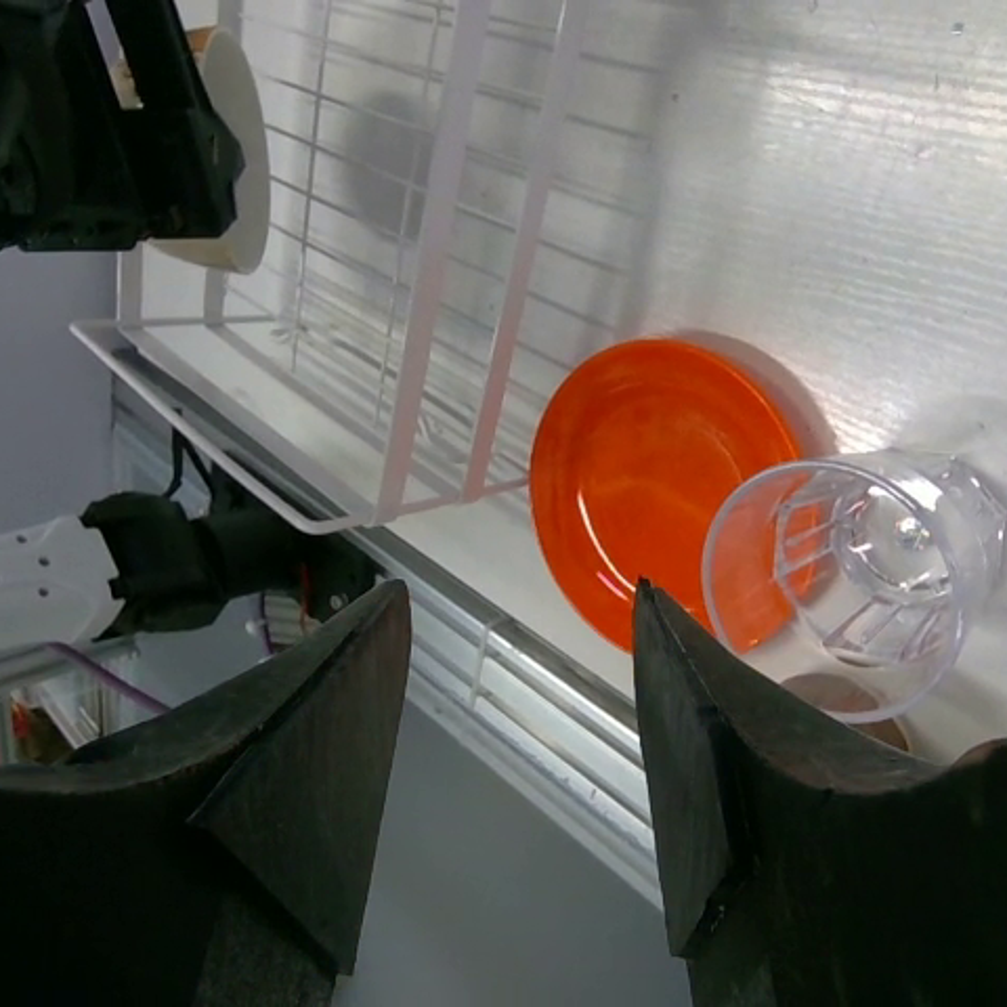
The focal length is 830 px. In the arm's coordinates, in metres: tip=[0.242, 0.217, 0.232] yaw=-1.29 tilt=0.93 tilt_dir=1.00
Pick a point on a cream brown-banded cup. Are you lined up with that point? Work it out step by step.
Cream brown-banded cup: at (221, 61)
Going straight down, the gripper lands at: (885, 464)
Gap right in the picture: about -0.278 m
Gap up in the picture: about 0.161 m
Picture right, in the arm's axes = (cos(yaw), sin(yaw)) = (cos(-1.29), sin(-1.29)) = (0.277, -0.961)
Picture up, in the arm's axes = (-sin(yaw), cos(yaw)) = (0.961, 0.277)
Move = gap right * picture right + gap up * picture up = -0.278 * (0.277, -0.961) + 0.161 * (0.961, 0.277) = (0.078, 0.312) m
Target = tip + move = (0.242, 0.217) + (0.078, 0.312) = (0.320, 0.529) m
Length of the move = sqrt(0.078^2 + 0.312^2) = 0.322 m
Lined up (within 0.02 m)? 0.322 >= 0.02, so no
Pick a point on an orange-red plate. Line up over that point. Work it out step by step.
Orange-red plate: at (649, 435)
Going straight down, the gripper lands at: (885, 464)
Gap right in the picture: about -0.121 m
Gap up in the picture: about -0.006 m (as if seen from straight overhead; perspective puts the point's pixel above the landing spot)
Picture right, in the arm's axes = (cos(yaw), sin(yaw)) = (cos(-1.29), sin(-1.29)) = (0.277, -0.961)
Picture up, in the arm's axes = (-sin(yaw), cos(yaw)) = (0.961, 0.277)
Move = gap right * picture right + gap up * picture up = -0.121 * (0.277, -0.961) + (-0.006) * (0.961, 0.277) = (-0.039, 0.115) m
Target = tip + move = (0.242, 0.217) + (-0.039, 0.115) = (0.203, 0.332) m
Length of the move = sqrt((-0.039)^2 + 0.115^2) = 0.121 m
Lined up before the move (within 0.02 m)? 0.121 >= 0.02, so no
